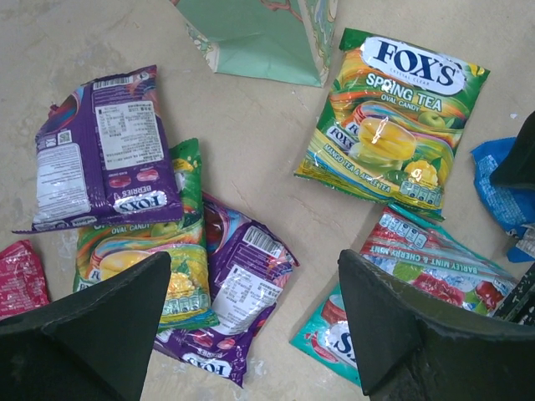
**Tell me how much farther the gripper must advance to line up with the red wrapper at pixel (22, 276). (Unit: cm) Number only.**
7.9

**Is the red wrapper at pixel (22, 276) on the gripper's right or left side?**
left

